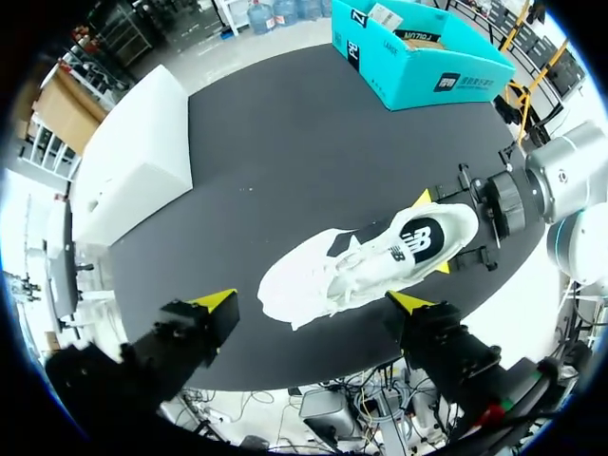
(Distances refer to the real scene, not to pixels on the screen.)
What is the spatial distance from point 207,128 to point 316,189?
0.921 ft

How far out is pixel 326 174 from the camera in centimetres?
31.3

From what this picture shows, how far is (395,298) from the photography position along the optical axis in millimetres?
89

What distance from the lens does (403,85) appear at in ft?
0.805

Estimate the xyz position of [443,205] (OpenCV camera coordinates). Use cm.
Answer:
(16.0, -2.2, 19.9)

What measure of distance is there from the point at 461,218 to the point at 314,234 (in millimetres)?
206

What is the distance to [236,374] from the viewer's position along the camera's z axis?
0.896 feet

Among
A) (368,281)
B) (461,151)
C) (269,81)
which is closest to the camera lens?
(368,281)

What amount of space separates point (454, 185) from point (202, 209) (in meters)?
0.406

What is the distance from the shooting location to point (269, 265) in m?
0.300

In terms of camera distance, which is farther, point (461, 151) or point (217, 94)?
point (217, 94)

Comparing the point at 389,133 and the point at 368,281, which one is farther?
the point at 389,133

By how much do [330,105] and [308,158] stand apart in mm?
125

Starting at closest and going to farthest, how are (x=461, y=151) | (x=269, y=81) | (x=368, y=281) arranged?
(x=368, y=281)
(x=461, y=151)
(x=269, y=81)

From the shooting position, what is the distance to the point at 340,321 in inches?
10.81

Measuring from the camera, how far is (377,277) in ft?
0.673

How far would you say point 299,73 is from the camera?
1.179 feet

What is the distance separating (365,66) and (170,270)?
0.562 metres

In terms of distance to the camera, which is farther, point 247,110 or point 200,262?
point 247,110

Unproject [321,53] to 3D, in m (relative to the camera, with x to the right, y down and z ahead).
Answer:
(0.033, -0.428, 0.368)

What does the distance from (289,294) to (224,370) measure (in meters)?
0.235

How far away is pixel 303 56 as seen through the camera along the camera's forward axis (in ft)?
1.217

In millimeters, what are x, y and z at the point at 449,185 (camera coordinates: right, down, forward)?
(192, -52, 219)
